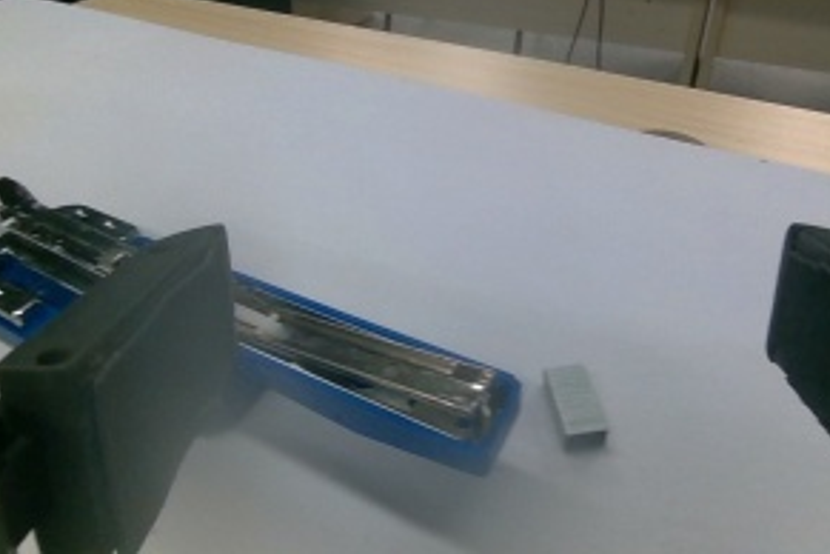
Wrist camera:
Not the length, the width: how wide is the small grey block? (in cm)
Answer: roughly 1.4 cm
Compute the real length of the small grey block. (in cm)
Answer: roughly 2.4 cm
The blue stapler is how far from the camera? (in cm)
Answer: roughly 15.0 cm
